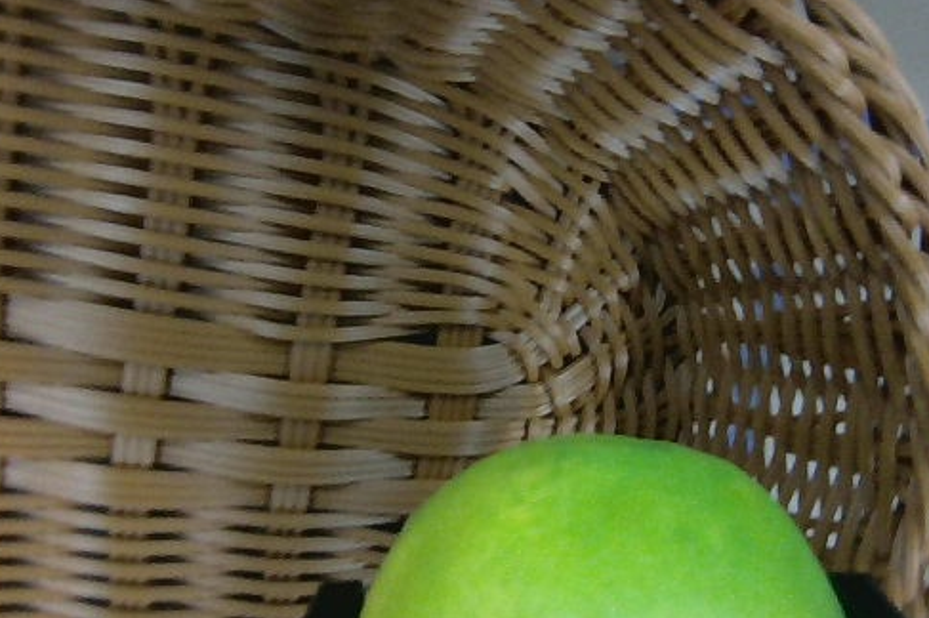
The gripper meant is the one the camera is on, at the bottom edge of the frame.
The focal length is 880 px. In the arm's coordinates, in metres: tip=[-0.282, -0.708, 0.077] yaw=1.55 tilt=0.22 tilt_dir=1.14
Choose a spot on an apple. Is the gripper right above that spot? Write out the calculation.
Apple: at (594, 590)
Spot straight below the gripper: (591, 615)
Error right in the image: about -0.005 m
Error up in the image: about 0.016 m
Image right, in the arm's axes = (cos(yaw), sin(yaw)) = (cos(1.55), sin(1.55)) = (0.021, 1.000)
Image up, in the arm's axes = (-sin(yaw), cos(yaw)) = (-1.000, 0.021)
Move = error right * image right + error up * image up = -0.005 * (0.021, 1.000) + 0.016 * (-1.000, 0.021) = (-0.016, -0.005) m
Goal = tip + move = (-0.282, -0.708) + (-0.016, -0.005) = (-0.298, -0.713) m
Distance to move = sqrt((-0.016)^2 + (-0.005)^2) = 0.017 m
Lined up (within 0.02 m)? 0.017 < 0.02, so yes
